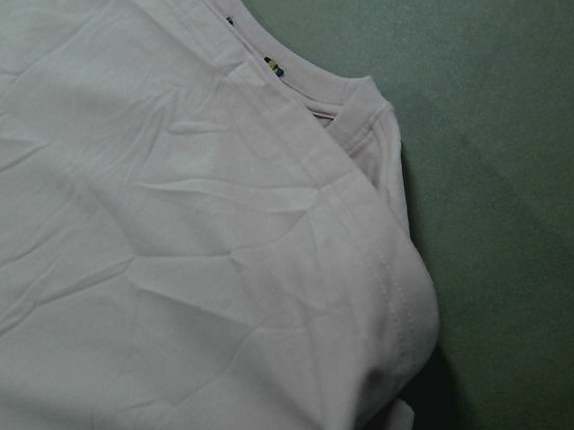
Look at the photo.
Any idea how far the spot at pixel (288,140) is from the spot at pixel (478,211)? Measure in cm. Tell me briefly.
About 9.6 cm, straight-line.
Does the camera see the spot at pixel (562,319) from a shorter distance than the spot at pixel (288,140)?
yep
In three-dimensional space, how far apart are the spot at pixel (177,176) and the spot at pixel (298,416)? Measure in cm. Tell me briefly.
About 14.2 cm.
the depth at the spot at pixel (478,211)? Measure in cm. Tell me briefly.
Looks like 21.6 cm.
